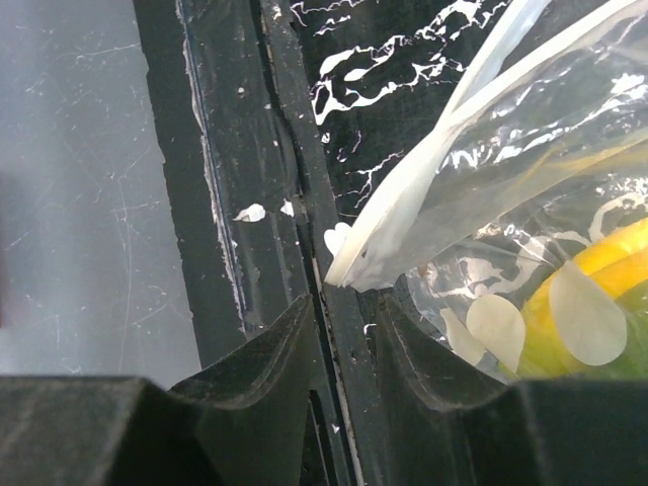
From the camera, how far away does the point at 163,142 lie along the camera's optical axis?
0.37 metres

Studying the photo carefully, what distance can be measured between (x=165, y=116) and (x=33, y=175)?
23.2 centimetres

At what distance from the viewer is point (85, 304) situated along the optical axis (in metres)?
0.45

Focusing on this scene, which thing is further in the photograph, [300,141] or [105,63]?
[105,63]

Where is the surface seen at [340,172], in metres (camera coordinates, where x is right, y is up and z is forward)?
(0.011, 0.045, 0.280)

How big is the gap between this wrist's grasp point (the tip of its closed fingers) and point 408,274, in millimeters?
114

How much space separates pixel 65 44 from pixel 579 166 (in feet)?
1.60

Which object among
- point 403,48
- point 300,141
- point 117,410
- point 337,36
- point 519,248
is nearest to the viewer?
point 117,410

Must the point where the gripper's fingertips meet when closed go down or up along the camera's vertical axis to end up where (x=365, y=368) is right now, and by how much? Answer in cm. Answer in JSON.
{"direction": "down", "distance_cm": 5.9}

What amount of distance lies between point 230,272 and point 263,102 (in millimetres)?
127

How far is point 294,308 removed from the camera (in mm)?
131

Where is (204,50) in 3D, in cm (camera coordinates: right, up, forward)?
(-9.3, 15.0, 34.7)

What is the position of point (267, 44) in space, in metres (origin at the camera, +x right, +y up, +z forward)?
(-0.039, 0.141, 0.315)

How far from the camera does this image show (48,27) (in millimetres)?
472

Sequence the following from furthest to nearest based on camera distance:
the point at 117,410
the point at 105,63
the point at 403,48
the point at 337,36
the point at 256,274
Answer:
the point at 105,63 → the point at 256,274 → the point at 337,36 → the point at 403,48 → the point at 117,410

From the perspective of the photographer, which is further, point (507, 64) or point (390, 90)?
point (390, 90)

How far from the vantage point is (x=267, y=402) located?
0.07 metres

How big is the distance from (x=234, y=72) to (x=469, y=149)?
0.19 meters

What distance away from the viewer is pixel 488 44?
22.4 cm

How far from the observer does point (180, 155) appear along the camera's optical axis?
0.36m

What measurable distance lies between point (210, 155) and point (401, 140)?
15.9 centimetres

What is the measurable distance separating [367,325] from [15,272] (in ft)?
1.54

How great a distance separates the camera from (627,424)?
3.1 centimetres

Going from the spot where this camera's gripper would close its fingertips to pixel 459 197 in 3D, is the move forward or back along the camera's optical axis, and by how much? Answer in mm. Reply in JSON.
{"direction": "forward", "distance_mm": 83}

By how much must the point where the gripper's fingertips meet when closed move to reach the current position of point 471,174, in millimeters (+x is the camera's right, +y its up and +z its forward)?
(72, 57, 80)

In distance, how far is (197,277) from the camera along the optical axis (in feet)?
1.17

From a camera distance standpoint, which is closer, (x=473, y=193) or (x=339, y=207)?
(x=473, y=193)
